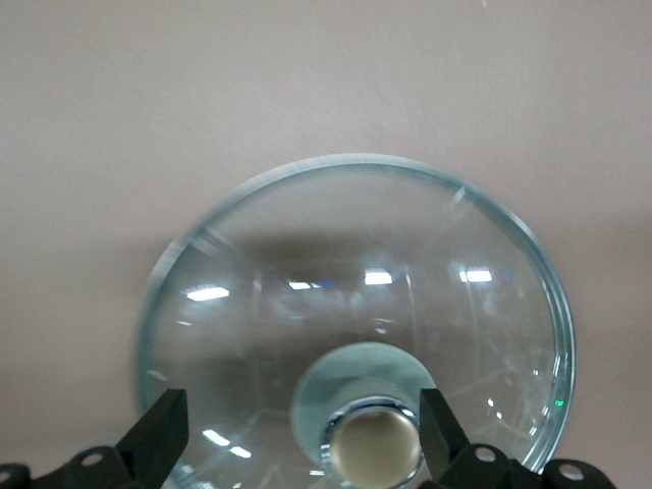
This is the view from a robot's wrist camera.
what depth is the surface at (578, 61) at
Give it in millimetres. 202 millimetres.
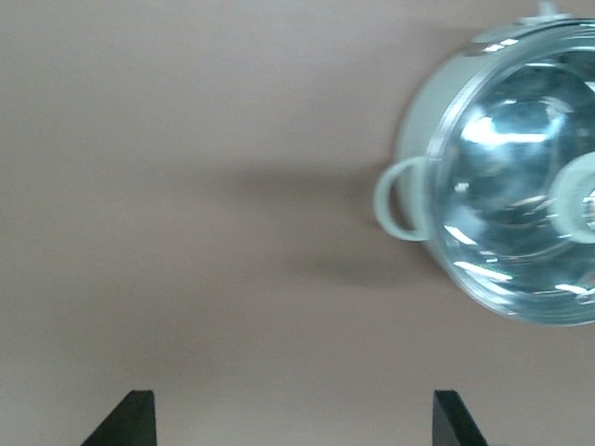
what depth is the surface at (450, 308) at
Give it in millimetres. 552 millimetres.
